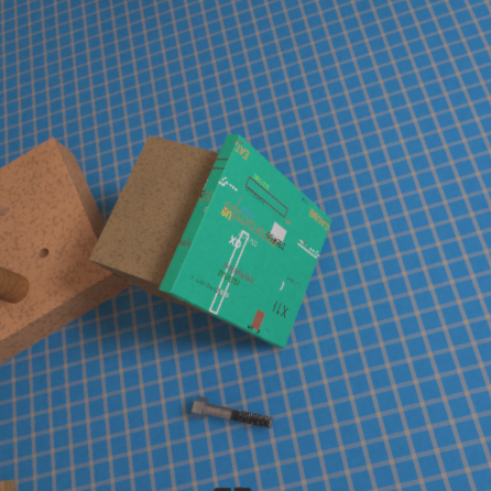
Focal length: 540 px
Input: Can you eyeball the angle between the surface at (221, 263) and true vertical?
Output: ~23 degrees
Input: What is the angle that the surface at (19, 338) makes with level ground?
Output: ~90 degrees
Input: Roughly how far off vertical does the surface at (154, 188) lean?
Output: ~90 degrees
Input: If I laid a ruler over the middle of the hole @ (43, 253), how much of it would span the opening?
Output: ~0.006 meters
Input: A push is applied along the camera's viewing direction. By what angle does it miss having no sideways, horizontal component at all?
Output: ~25 degrees
